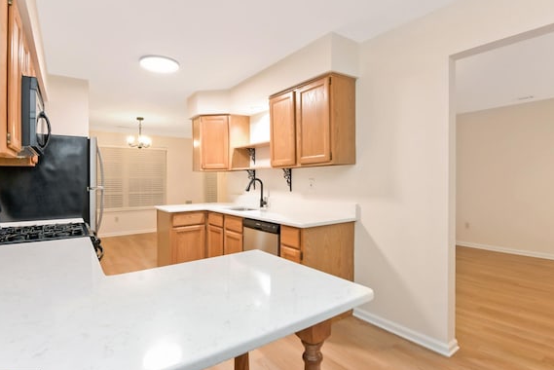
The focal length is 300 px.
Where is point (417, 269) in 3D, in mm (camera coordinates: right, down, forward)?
(1107, 664, 2296)

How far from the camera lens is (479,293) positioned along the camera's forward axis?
3141 millimetres

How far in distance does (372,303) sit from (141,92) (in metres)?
3.91

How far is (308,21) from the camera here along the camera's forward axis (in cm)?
234

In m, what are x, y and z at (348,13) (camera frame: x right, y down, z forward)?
(0.54, -1.30, 2.22)

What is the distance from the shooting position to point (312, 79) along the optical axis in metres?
2.74

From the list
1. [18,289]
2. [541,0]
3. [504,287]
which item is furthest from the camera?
[504,287]

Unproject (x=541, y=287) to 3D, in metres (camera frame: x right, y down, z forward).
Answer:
(3.03, 1.17, 3.29)

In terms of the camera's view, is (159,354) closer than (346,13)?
Yes

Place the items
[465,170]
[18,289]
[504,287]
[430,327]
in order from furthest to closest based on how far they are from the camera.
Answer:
[465,170]
[504,287]
[430,327]
[18,289]

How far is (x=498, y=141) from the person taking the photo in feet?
16.3

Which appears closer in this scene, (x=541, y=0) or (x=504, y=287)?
(x=541, y=0)

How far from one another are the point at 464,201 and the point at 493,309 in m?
3.17

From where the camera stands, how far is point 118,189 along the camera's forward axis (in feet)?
21.8

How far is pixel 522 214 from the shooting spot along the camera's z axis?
15.5 ft

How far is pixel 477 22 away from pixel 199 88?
10.4 feet

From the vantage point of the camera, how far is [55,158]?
2.80 m

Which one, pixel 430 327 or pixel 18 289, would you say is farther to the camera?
pixel 430 327

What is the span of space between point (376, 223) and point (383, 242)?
18 cm

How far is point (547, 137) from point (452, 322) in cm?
410

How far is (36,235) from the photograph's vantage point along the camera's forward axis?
6.36ft

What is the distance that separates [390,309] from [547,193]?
394 centimetres

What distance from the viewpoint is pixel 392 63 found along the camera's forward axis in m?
2.46
